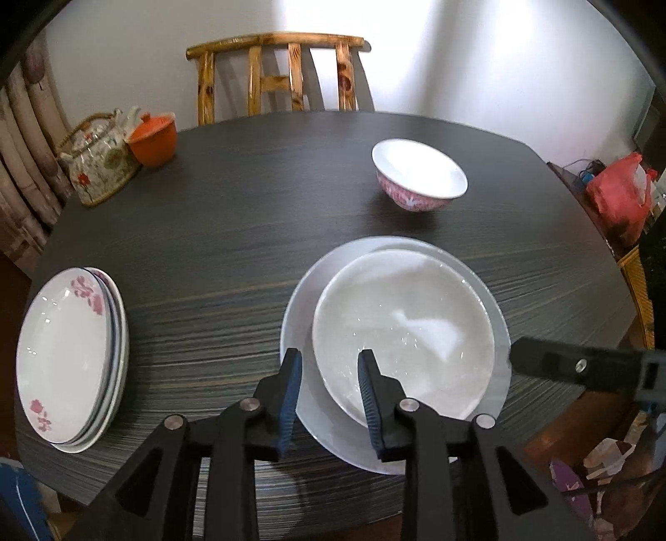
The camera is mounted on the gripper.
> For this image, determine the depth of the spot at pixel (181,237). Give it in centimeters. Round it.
Roughly 22 centimeters.
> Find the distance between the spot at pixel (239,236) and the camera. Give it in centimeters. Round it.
Roughly 23 centimeters.
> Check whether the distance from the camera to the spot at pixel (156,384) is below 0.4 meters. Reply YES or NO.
YES.
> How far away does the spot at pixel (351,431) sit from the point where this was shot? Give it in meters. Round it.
Roughly 0.10 meters.
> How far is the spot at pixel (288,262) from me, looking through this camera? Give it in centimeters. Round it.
Roughly 21 centimeters.
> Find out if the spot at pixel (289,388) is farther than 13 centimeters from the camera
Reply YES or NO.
NO.
